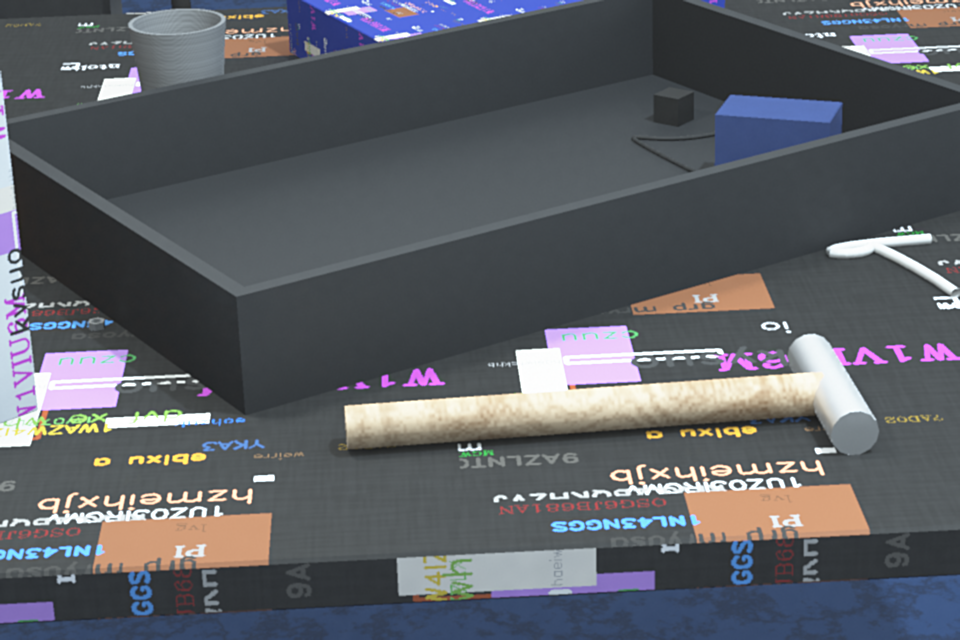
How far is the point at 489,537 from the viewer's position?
125.3 cm

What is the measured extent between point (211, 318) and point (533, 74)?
0.59 meters

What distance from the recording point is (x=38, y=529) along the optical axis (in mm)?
1278

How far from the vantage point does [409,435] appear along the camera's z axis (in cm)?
134.5

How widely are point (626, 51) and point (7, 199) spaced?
0.74 meters

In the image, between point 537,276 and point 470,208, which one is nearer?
point 537,276

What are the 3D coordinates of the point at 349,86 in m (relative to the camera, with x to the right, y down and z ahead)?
(-0.100, -0.179, 1.836)

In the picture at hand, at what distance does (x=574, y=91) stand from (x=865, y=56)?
0.28 m

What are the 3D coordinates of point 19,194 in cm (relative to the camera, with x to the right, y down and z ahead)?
(-31.4, -8.5, 163.5)

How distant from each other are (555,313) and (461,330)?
0.231 feet

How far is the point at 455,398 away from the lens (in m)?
1.35

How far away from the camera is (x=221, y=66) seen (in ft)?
5.91

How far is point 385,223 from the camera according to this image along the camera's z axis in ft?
5.53

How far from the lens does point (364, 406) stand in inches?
53.09

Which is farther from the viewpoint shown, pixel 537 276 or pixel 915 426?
pixel 537 276

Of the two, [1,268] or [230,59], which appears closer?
[1,268]

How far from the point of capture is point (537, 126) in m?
1.88
